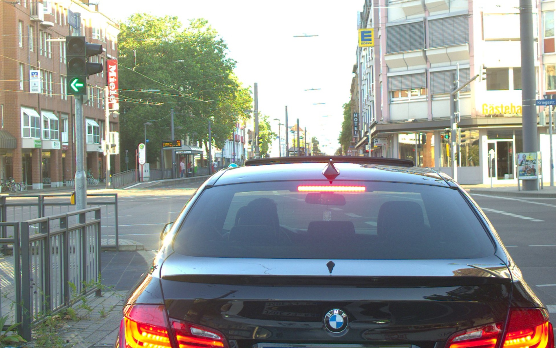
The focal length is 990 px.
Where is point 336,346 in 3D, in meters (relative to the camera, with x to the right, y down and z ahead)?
(0.20, 0.57, 3.27)

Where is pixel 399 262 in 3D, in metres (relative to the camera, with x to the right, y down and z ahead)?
(0.51, 0.38, 4.11)

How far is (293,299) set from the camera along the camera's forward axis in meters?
3.42

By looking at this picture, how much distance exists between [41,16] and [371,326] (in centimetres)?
7908

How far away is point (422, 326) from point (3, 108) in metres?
70.1

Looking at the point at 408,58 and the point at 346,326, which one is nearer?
the point at 346,326

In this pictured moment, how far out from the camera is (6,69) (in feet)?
232

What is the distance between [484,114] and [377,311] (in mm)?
54017

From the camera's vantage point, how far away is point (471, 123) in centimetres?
5623

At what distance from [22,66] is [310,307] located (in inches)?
2954

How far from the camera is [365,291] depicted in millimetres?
3471

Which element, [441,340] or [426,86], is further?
[426,86]

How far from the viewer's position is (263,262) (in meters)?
3.94

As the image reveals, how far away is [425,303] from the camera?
3276 millimetres

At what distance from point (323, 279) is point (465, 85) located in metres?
51.2

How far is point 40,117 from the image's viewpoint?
76.8 meters

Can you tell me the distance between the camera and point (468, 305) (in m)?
3.30

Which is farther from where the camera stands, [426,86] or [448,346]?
[426,86]

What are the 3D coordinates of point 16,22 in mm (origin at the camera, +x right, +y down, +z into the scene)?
(-19759, -11184, 75411)

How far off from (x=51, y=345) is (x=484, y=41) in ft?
167

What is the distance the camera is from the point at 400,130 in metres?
60.3
